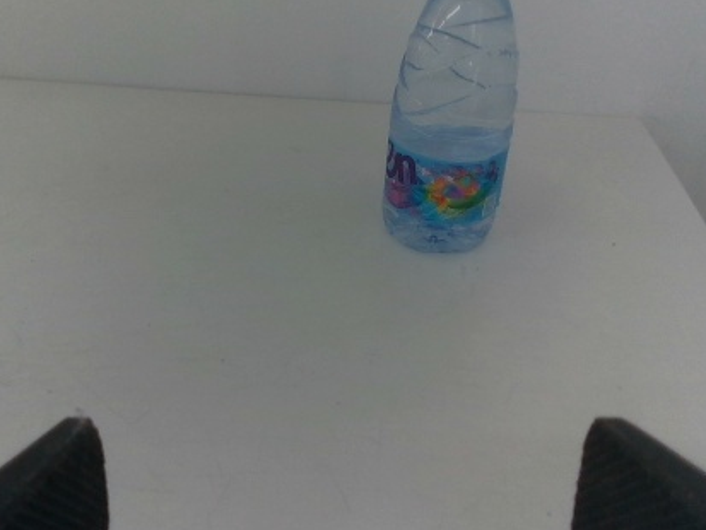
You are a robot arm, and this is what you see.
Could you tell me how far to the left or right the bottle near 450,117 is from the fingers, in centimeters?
right 6.8 cm
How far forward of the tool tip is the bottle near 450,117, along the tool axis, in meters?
0.296 m
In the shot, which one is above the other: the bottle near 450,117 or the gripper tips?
the bottle near 450,117
